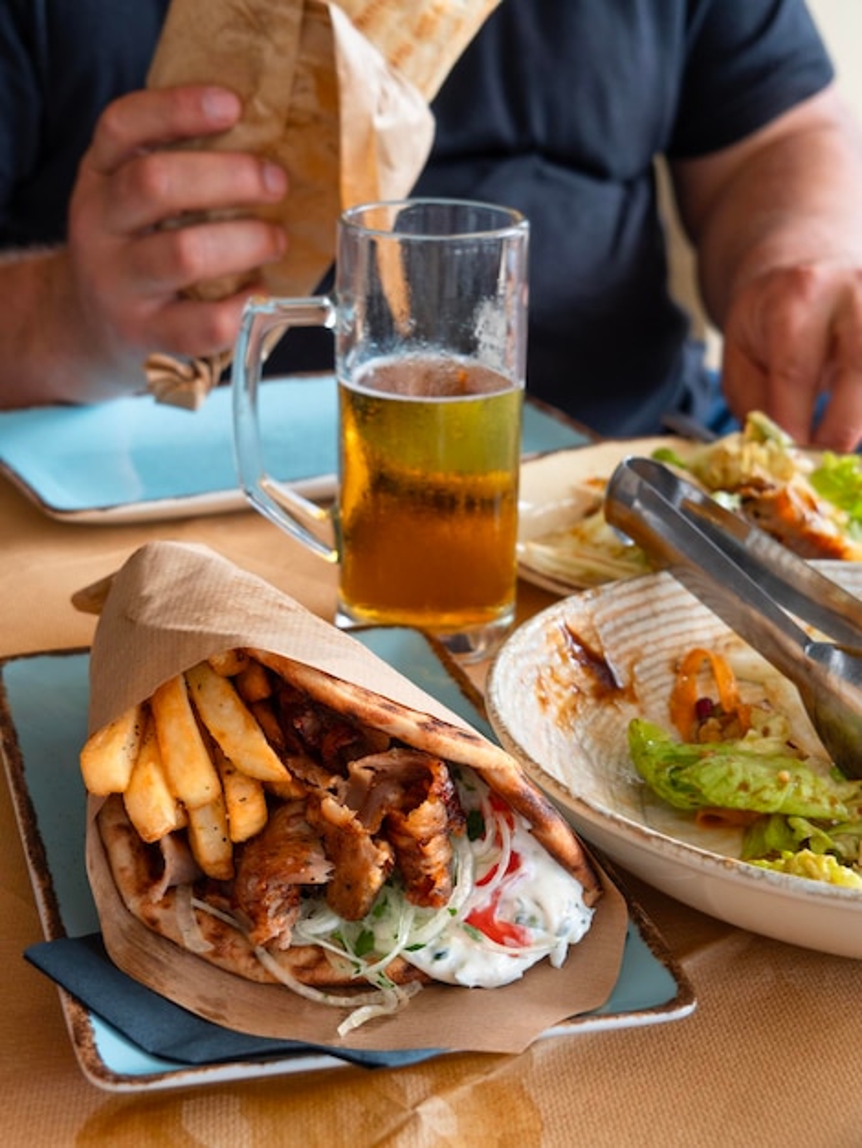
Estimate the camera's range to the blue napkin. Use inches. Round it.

22

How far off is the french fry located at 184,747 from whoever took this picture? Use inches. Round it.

24

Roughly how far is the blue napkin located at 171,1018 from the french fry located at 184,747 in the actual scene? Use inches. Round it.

3

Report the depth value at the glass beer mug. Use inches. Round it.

30

